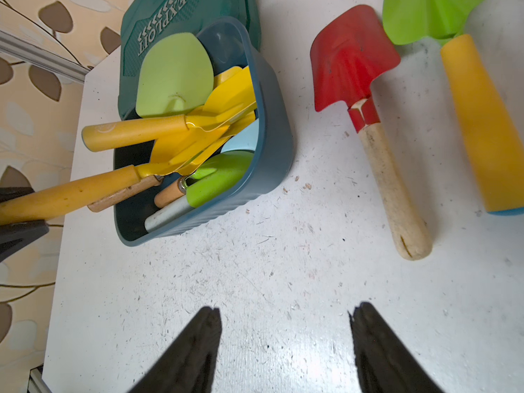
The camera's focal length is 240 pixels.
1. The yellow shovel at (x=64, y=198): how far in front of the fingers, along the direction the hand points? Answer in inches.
approximately 4.3 in
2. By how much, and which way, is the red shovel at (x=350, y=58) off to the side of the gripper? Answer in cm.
right: 5.3 cm
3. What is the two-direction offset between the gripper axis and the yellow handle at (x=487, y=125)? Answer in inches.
right: 4.6 in, then up: 2.2 in
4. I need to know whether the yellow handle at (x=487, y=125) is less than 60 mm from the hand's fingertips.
nope
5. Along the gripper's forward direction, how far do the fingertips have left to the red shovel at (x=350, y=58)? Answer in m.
approximately 0.144 m
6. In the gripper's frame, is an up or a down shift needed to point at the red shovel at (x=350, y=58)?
up
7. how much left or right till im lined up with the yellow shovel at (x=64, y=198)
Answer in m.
left: 0.184 m
